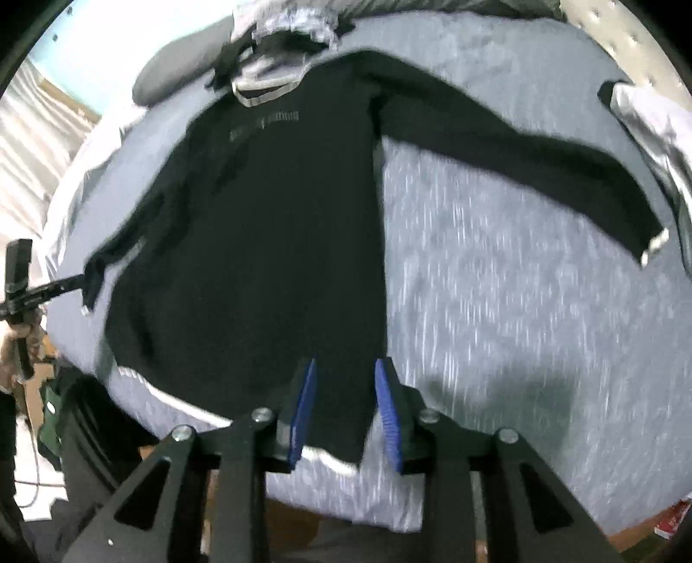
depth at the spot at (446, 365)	7.6 in
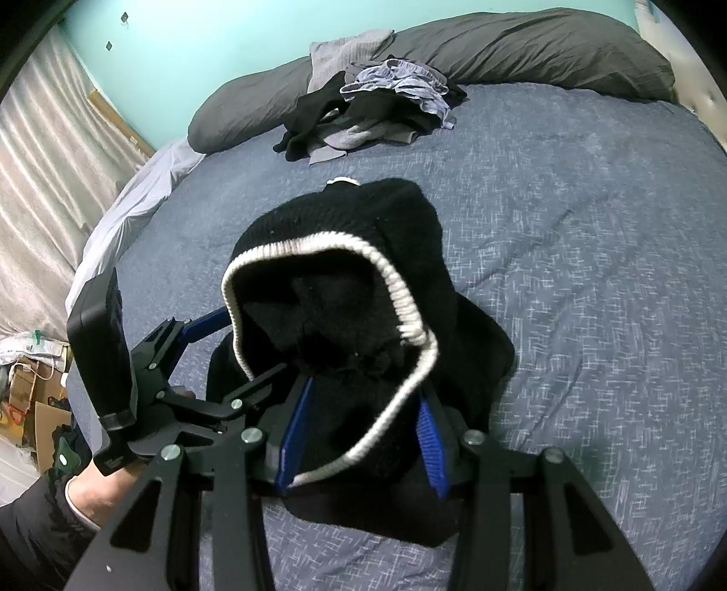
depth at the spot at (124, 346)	5.1 in
